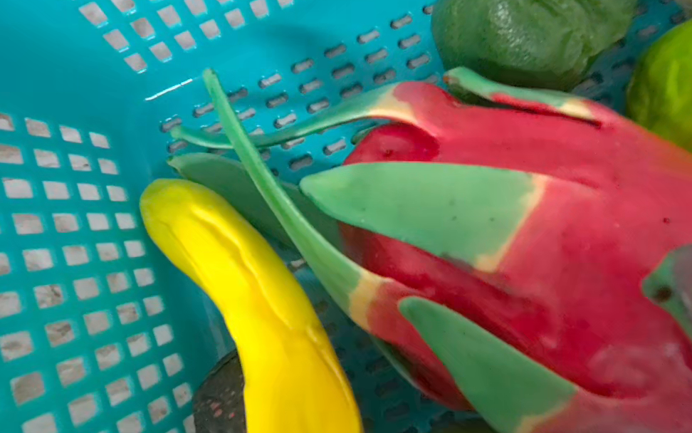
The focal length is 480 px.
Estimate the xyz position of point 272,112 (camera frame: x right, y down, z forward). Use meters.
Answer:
(-0.031, -0.041, 0.199)

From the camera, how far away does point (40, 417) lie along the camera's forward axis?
12.4cm

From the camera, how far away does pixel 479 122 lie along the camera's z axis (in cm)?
12.6

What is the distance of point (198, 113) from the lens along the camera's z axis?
202 mm

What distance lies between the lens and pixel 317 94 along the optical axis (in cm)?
19.9

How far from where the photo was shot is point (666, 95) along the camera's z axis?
151 mm

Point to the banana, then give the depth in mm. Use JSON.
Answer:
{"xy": [282, 402], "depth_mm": 126}

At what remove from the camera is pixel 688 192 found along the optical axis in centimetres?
10.4

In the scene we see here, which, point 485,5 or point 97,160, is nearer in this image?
point 485,5

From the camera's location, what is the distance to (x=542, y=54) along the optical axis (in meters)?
0.146

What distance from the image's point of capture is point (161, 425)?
158 millimetres

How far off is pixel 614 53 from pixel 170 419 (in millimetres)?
212

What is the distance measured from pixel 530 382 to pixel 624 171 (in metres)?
0.049

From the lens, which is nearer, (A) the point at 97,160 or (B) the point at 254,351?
(B) the point at 254,351

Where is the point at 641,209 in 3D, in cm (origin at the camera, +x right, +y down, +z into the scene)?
(6.2, -0.1, 10.1)

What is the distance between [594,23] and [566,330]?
9.6 cm

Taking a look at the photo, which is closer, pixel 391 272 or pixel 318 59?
pixel 391 272

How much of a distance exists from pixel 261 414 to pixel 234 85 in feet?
0.418
